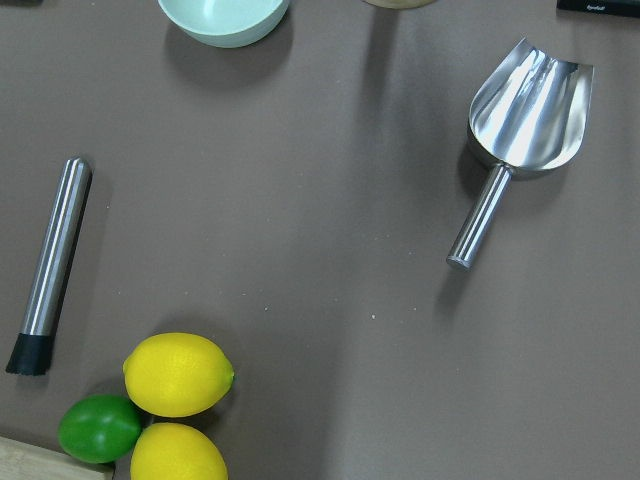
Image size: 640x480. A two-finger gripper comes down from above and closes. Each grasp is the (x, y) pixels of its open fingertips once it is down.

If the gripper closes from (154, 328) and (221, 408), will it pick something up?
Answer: Yes

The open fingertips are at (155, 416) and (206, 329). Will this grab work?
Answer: Yes

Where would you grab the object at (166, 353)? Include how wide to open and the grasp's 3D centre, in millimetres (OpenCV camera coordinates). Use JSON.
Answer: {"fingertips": [[172, 320], [190, 428]], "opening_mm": 90, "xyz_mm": [-118, 113, 389]}

